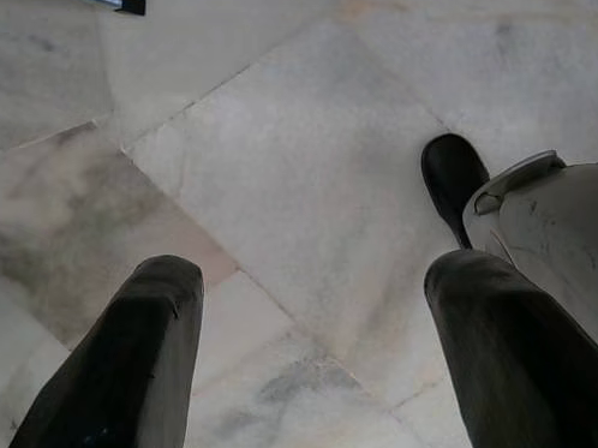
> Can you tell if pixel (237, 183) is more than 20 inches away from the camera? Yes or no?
Yes
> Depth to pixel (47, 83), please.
26.2 inches
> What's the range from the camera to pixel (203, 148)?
25.8 inches
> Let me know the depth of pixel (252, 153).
25.5 inches
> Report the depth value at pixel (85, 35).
25.4 inches
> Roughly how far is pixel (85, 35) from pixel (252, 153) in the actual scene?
10.7 inches
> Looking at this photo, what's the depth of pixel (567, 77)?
23.1 inches
